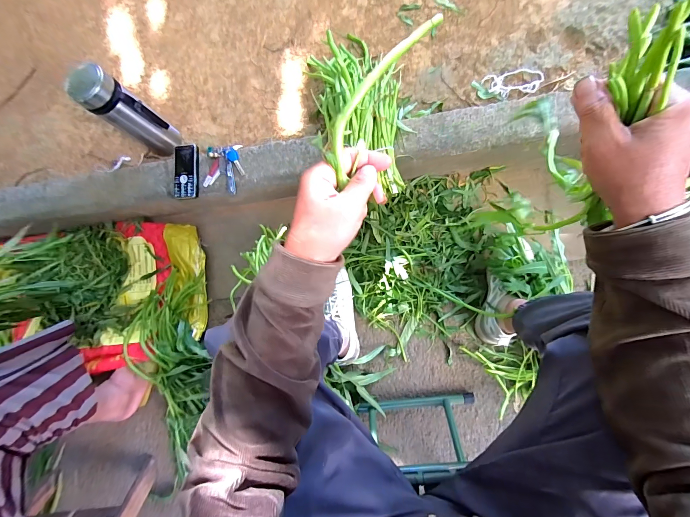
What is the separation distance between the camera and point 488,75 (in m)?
0.716

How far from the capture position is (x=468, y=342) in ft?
2.453

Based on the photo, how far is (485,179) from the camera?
77.2cm

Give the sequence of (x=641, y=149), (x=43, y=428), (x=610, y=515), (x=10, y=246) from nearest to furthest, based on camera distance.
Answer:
(x=641, y=149), (x=610, y=515), (x=43, y=428), (x=10, y=246)

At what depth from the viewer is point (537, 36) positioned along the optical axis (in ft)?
2.339

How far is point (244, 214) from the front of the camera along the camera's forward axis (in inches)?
31.60

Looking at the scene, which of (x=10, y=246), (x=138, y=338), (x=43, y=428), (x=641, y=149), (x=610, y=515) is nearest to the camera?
(x=641, y=149)

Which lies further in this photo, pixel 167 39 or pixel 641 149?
pixel 167 39

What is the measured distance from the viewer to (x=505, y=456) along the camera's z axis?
1.143 feet

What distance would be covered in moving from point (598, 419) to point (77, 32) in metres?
1.459

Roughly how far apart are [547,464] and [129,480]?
3.378 feet

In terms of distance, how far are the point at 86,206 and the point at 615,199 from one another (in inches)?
41.33

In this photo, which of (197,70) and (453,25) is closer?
(453,25)

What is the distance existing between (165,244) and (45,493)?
76.0 cm

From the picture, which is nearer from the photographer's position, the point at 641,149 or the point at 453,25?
the point at 641,149

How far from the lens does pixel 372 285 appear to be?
78.1 cm

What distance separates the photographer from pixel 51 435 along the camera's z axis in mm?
575

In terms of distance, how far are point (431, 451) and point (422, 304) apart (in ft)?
1.135

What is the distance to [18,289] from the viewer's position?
2.430 ft

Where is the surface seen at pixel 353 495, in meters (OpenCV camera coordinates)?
(0.009, 0.272, 0.357)

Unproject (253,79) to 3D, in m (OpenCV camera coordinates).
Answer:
(-0.240, -0.468, 0.812)

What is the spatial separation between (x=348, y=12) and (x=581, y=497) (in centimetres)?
100.6

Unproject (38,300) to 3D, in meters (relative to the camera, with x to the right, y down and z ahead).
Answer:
(-0.795, 0.109, 0.808)
